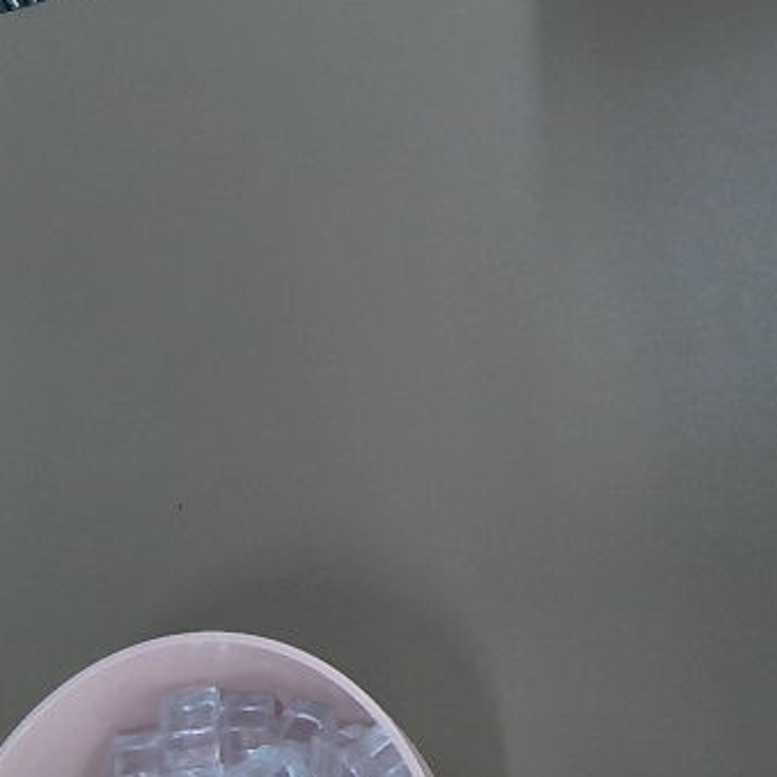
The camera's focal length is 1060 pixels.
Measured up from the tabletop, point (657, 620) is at 0.000 metres.
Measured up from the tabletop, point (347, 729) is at 0.060 metres.
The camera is 0.427 metres above the tabletop.
